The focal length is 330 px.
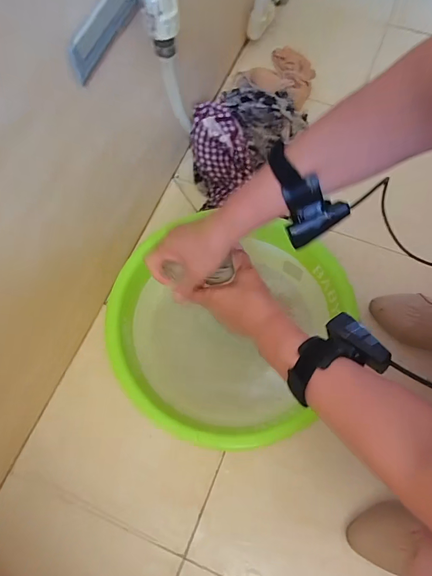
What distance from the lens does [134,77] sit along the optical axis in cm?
52.3

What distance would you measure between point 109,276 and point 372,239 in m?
0.503

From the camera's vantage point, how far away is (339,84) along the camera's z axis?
931 mm

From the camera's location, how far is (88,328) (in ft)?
1.956

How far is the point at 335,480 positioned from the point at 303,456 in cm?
5.7

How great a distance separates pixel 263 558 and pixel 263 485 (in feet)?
0.319

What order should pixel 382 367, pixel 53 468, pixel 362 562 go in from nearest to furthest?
pixel 382 367 → pixel 362 562 → pixel 53 468

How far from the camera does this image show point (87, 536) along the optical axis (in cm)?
47.4

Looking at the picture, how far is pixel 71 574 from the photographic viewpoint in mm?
456

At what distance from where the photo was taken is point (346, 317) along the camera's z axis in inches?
14.02

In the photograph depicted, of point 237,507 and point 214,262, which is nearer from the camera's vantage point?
point 214,262

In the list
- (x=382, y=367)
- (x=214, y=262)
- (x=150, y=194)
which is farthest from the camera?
(x=150, y=194)

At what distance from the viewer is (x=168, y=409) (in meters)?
0.442

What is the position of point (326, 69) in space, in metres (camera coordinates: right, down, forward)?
(0.290, -0.567, 0.907)

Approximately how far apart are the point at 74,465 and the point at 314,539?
38.2 centimetres

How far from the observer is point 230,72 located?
2.625 feet

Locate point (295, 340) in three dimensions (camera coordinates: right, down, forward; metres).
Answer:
(0.081, 0.054, 0.335)

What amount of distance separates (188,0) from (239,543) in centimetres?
85.5

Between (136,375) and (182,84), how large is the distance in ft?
1.980

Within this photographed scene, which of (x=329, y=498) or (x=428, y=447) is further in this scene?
(x=329, y=498)

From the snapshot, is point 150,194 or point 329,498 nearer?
point 329,498

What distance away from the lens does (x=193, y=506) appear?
1.573ft

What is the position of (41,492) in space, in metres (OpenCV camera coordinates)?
(-0.267, 0.314, 0.498)
